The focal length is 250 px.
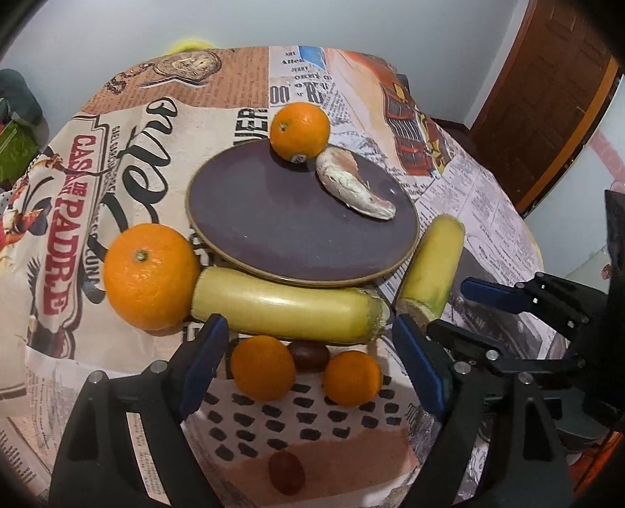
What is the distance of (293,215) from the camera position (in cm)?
19.5

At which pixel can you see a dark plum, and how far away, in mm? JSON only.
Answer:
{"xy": [309, 355], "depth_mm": 134}

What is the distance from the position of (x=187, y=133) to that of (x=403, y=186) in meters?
0.258

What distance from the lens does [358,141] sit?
0.278 m

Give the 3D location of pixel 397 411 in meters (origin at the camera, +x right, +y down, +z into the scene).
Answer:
(0.054, 0.100, 0.126)

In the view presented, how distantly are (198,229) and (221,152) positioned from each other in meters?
0.109

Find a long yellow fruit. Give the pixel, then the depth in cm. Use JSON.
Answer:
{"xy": [286, 311], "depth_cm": 12.6}

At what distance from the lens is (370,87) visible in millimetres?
331

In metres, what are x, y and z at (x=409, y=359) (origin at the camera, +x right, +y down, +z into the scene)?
(0.040, 0.043, 0.088)

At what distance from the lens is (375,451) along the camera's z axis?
0.110 metres

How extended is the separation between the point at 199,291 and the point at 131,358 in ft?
0.251

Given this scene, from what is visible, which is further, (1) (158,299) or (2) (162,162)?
(2) (162,162)

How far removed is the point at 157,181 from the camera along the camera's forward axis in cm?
20.2

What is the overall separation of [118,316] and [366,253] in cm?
18.7

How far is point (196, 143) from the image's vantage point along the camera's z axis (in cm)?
24.1

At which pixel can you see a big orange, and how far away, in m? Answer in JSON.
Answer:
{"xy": [151, 277], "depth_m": 0.110}

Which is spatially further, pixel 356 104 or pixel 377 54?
pixel 377 54

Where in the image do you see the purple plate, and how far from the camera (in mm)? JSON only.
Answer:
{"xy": [295, 234], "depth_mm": 181}

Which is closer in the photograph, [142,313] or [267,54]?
[142,313]

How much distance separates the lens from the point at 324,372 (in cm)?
12.7

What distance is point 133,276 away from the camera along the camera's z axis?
10.6cm
